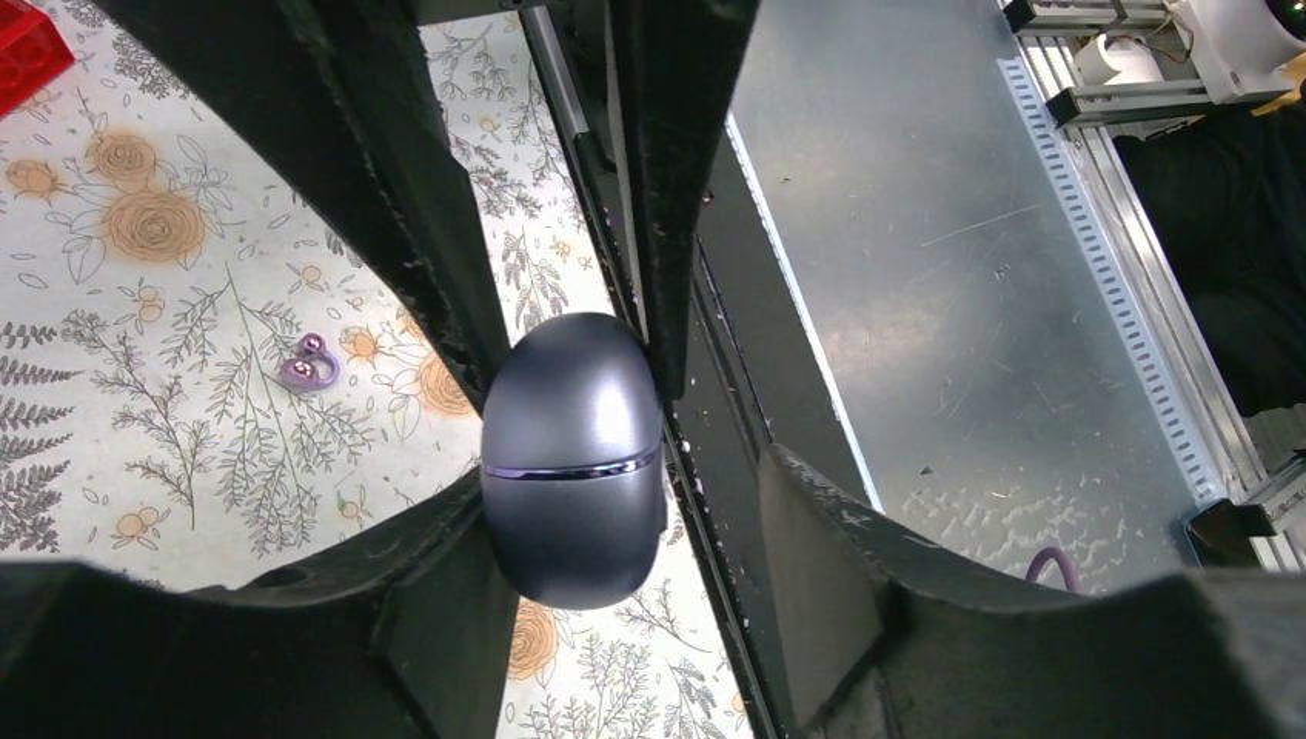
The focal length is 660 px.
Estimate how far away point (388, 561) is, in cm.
8.1
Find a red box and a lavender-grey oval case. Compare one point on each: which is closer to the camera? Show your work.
Red box: pixel (34, 50), depth ≈ 32.6 cm
Lavender-grey oval case: pixel (573, 414), depth ≈ 9.5 cm
Comparison: 9.5 < 32.6
Closer: lavender-grey oval case
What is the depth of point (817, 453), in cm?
45.2
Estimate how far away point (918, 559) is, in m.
0.084
